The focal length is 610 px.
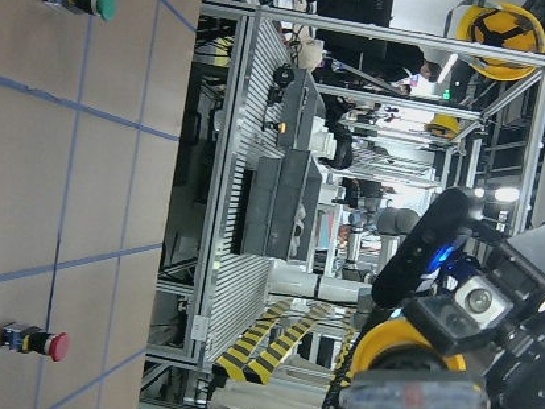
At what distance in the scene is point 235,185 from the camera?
2.113 meters

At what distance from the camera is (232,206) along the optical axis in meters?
2.117

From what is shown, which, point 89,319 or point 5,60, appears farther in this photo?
point 89,319

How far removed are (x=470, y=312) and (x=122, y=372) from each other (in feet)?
3.787

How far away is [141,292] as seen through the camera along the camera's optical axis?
1.349 meters

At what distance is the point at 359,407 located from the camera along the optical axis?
0.593ft

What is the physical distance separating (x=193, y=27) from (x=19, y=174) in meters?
0.670

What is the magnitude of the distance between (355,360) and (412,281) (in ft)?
0.365

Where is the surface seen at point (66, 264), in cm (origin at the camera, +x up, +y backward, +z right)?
(-9.5, -98.1, -31.9)

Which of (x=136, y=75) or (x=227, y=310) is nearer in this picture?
(x=136, y=75)

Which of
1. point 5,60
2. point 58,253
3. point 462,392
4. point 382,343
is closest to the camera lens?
point 462,392

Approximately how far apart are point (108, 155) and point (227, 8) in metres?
1.082

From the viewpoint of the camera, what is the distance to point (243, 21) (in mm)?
2012

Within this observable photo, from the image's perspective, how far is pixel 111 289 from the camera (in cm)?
117.7

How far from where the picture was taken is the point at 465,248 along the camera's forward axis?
37.8 cm

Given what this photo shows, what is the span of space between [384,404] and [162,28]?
1117mm

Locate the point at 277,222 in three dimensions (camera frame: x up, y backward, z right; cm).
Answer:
(-6.6, -223.9, 2.0)

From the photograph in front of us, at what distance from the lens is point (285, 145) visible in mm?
2482

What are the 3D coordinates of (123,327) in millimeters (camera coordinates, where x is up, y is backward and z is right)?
(-254, -1276, -305)

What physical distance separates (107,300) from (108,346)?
0.107 meters

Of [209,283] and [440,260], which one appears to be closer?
[440,260]

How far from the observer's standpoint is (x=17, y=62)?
77.2cm

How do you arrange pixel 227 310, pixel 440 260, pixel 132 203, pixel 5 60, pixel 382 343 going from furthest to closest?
pixel 227 310 → pixel 132 203 → pixel 5 60 → pixel 440 260 → pixel 382 343
